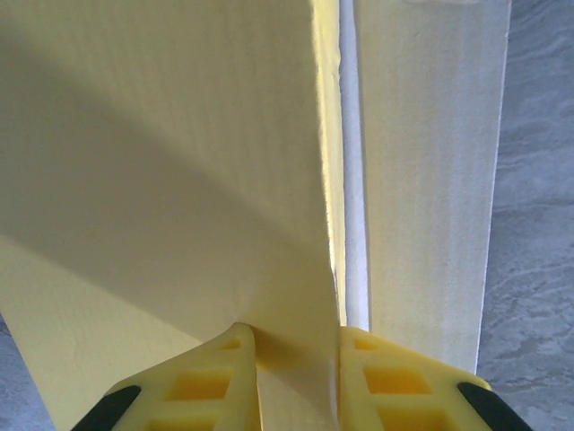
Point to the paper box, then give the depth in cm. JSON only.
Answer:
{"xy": [180, 180], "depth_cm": 7.5}

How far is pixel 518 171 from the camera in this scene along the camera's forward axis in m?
0.08

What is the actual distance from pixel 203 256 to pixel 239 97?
0.04 meters

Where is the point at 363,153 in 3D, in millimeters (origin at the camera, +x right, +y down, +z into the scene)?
(19, -16, 93)

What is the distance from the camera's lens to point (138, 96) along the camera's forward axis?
71mm

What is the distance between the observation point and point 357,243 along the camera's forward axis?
0.338 feet

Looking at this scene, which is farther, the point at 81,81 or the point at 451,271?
the point at 451,271

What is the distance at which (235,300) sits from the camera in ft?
0.27

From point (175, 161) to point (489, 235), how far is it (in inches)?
3.07

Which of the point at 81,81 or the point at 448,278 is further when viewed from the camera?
the point at 448,278

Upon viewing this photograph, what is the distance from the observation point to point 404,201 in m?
0.09

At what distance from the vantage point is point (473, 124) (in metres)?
0.08

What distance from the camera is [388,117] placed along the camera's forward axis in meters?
0.09

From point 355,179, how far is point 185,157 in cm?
4.6

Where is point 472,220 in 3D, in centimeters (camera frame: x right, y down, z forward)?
(4.6, 0.1, 8.9)

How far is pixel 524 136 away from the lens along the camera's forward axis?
0.257 ft
